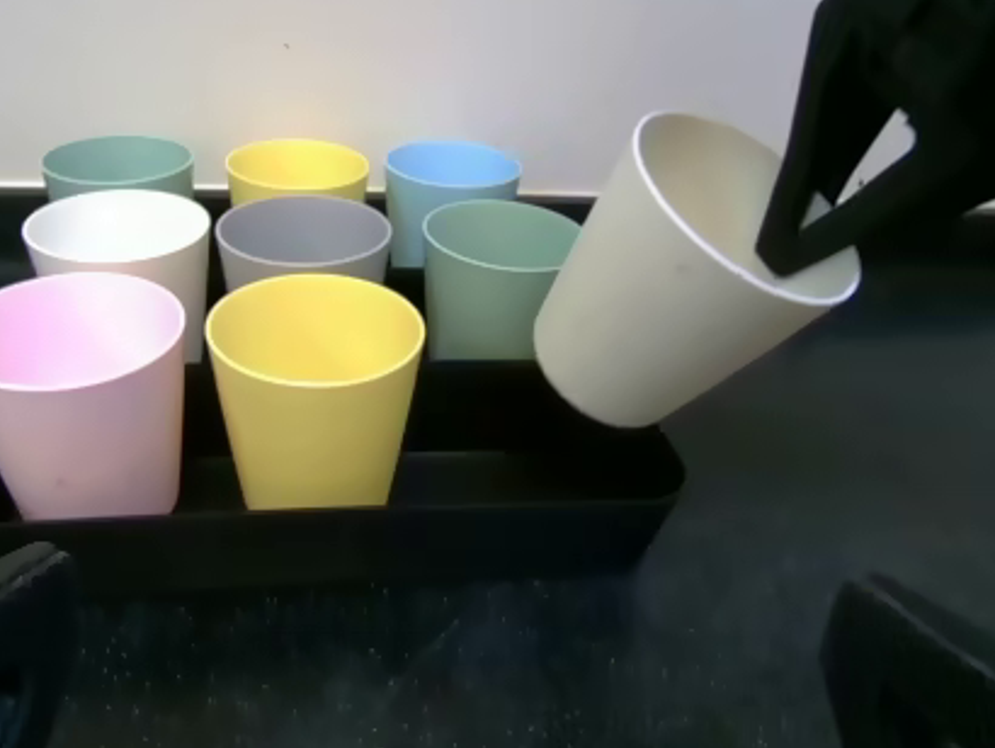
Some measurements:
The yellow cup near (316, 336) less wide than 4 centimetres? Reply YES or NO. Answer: NO.
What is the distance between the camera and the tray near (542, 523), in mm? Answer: 292 millimetres.
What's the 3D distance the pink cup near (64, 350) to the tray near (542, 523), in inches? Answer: 7.7 inches.
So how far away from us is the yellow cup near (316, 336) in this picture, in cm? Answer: 32.9 centimetres.
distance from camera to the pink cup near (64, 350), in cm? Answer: 30.9 centimetres.
